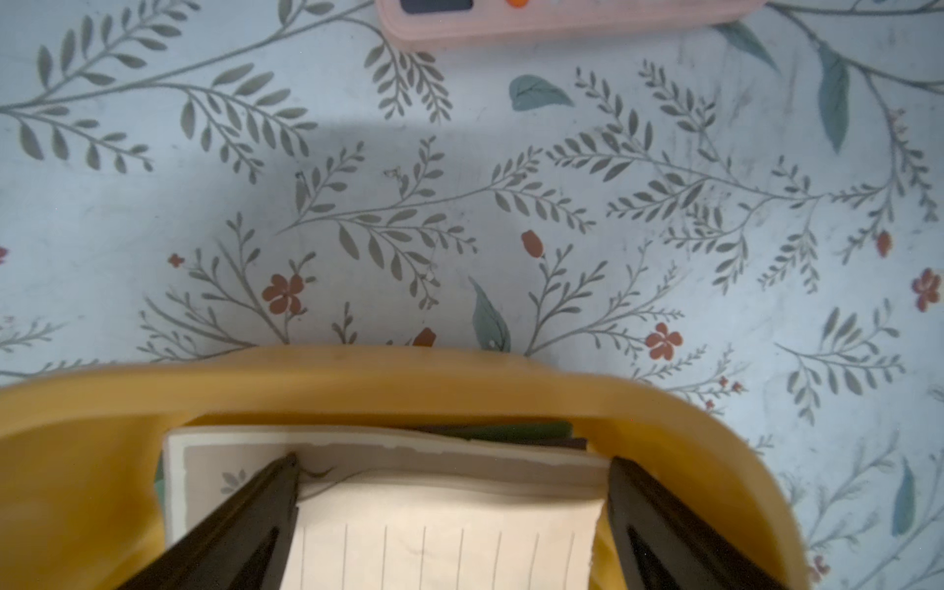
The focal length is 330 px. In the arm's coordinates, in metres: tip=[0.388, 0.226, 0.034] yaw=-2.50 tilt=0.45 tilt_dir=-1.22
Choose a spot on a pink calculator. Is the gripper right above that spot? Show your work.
Pink calculator: pixel (421, 23)
Spot straight below the gripper: (450, 436)
Offset right in the image ≈ -0.012 m
Offset up in the image ≈ 0.121 m
Image right, in the arm's axes = (cos(yaw), sin(yaw)) = (cos(-2.50), sin(-2.50)) = (-0.801, -0.598)
Image up, in the arm's axes = (-sin(yaw), cos(yaw)) = (0.598, -0.801)
Move = offset right × image right + offset up × image up = -0.012 × (-0.801, -0.598) + 0.121 × (0.598, -0.801) = (0.082, -0.090) m
New position = tip + move = (0.388, 0.226) + (0.082, -0.090) = (0.470, 0.136) m
Length of the move = √(0.082² + (-0.090)²) = 0.122 m
Lined up (within 0.02 m)? 0.122 ≥ 0.02, so no
